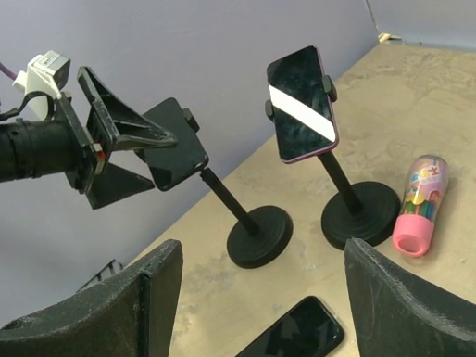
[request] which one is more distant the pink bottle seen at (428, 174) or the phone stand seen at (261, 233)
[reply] The phone stand.
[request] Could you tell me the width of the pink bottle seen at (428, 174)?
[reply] 1.6 in.
